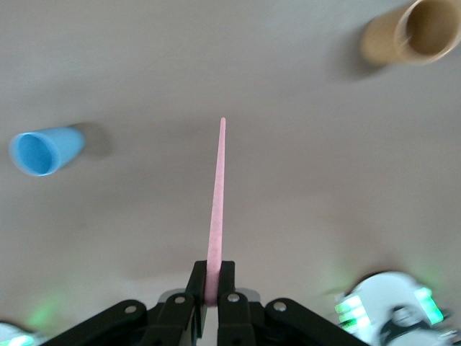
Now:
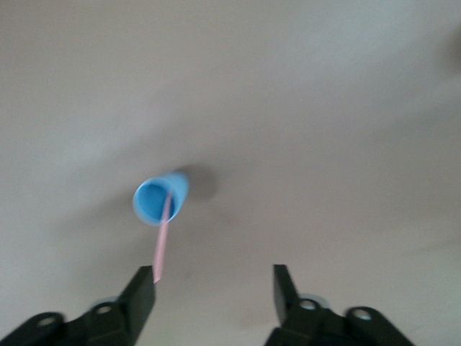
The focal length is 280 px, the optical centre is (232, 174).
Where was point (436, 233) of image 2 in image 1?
[304, 221]
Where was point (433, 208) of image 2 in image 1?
[304, 199]
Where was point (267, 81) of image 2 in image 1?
[166, 52]
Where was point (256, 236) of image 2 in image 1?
[146, 199]
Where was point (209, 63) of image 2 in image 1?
[110, 20]
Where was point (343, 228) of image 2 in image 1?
[226, 205]
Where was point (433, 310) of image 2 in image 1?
[293, 284]
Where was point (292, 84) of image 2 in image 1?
[190, 60]
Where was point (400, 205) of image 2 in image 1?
[277, 192]
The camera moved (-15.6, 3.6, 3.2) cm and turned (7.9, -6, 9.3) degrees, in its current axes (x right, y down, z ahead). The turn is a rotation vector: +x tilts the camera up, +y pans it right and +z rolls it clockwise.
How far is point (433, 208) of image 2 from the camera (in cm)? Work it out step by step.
In image 1: (304, 199)
Lens distortion: small
Corrected for the turn = (304, 199) rotated by (-7.9, 6, -9.3) degrees = (344, 225)
Disparity in x = 344 - 433 = -89 px
Pixels from centre = 344 - 232 = 112 px
Depth = (focal length · move right - pixels from centre · move ahead) / disparity = (280 · (-15.6) - 112 · 3.2) / (-89) = (-4368 - 358.4) / (-89) = -4726.4 / (-89) = 53.1 cm
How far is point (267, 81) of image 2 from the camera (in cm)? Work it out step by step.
In image 1: (166, 52)
Lens distortion: small
Corrected for the turn = (166, 52) rotated by (-7.9, 6, -9.3) degrees = (184, 106)
Disparity in x = 184 - 267 = -83 px
Pixels from centre = 184 - 232 = -48 px
Depth = (focal length · move right - pixels from centre · move ahead) / disparity = (280 · (-15.6) - (-48) · 3.2) / (-83) = (-4368 - (-153.6)) / (-83) = -4214.4 / (-83) = 50.8 cm
